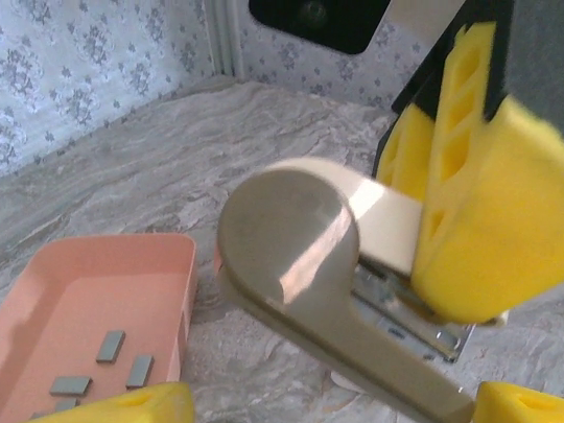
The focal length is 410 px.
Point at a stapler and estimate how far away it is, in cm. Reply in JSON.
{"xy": [303, 261], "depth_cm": 7.1}
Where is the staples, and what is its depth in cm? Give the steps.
Location: (110, 347)
Edge pixels: (105, 361), (117, 330)
Span in the image = √((117 − 105)² + (361 − 330)²) = 33 px
Physical span ≈ 2.6 cm
Depth = focal length × physical span ÷ span in the image = 410 × 2.6 ÷ 33 = 32.3 cm
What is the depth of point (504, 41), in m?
0.073
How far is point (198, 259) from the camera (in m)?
0.396
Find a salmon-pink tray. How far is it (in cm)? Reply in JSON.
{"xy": [119, 251], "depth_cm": 35.8}
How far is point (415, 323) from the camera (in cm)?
8.5
